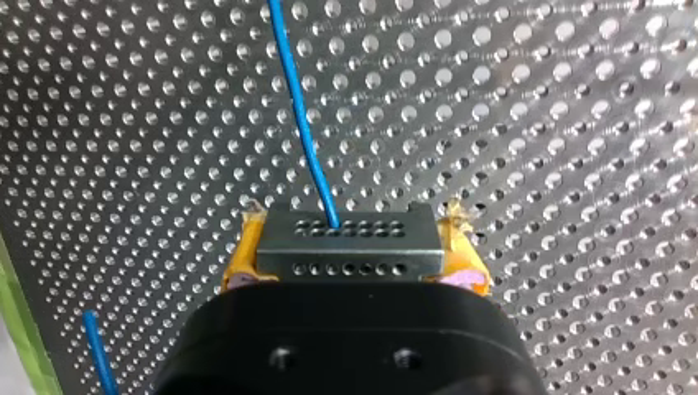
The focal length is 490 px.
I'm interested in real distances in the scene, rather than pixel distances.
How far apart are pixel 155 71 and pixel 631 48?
28.0 cm

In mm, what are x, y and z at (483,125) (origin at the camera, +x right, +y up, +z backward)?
(76, 43, -276)

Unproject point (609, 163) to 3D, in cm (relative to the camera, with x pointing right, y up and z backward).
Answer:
(14.0, 2.1, -26.5)

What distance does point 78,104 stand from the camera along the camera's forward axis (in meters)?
0.356

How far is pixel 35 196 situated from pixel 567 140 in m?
0.405

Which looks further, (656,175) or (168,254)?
(168,254)

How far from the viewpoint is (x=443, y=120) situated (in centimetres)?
28.1

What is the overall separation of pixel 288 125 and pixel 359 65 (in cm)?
6.1

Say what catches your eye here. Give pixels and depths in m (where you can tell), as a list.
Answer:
- blue cable (300, 124)
- grey connector (346, 254): 0.114 m

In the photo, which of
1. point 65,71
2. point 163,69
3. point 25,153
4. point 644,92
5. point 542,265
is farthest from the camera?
point 25,153

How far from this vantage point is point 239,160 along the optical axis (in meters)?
0.334

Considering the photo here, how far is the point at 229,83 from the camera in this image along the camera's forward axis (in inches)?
12.28

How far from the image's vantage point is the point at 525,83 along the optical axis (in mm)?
260

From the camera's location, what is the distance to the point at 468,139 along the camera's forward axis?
0.281 m

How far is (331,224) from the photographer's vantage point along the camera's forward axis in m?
0.123

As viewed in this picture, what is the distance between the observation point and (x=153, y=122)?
34.4 centimetres

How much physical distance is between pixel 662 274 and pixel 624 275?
0.019m
